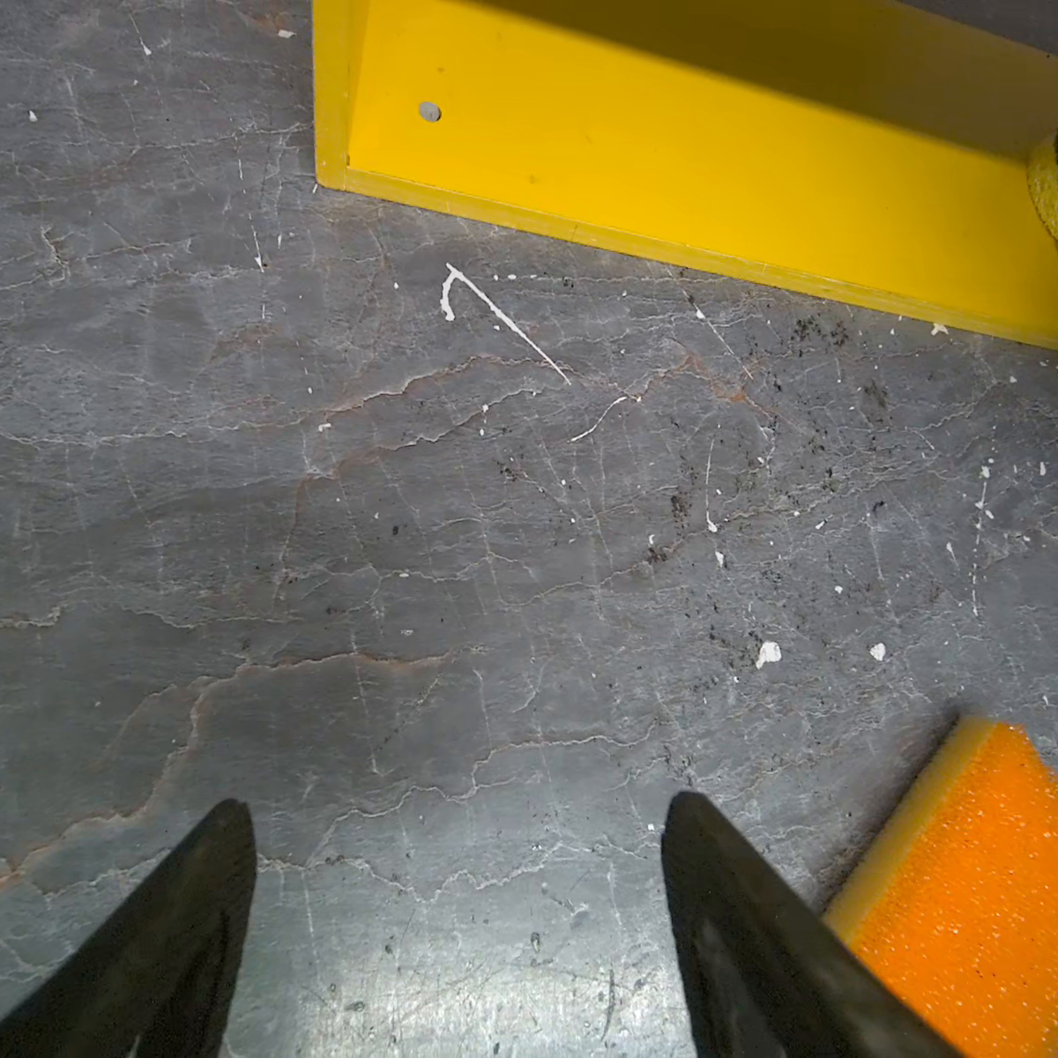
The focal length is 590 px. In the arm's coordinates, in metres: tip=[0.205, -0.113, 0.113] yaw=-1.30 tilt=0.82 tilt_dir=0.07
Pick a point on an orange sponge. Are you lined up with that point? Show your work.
Orange sponge: pixel (983, 905)
Where the gripper would land if lowered vertically: (388, 783)
Offset right in the picture ≈ 0.201 m
Offset up in the picture ≈ -0.038 m
Picture right, in the arm's axes = (cos(yaw), sin(yaw)) = (cos(-1.30), sin(-1.30)) = (0.267, -0.964)
Picture up, in the arm's axes = (-sin(yaw), cos(yaw)) = (0.964, 0.267)
Move = offset right · picture right + offset up · picture up = 0.201 · (0.267, -0.964) + (-0.038) · (0.964, 0.267) = (0.017, -0.204) m
Goal = tip + move = (0.205, -0.113) + (0.017, -0.204) = (0.222, -0.317) m
Distance to move = √(0.017² + (-0.204)²) = 0.205 m
Lined up (within 0.02 m)? 0.205 ≥ 0.02, so no
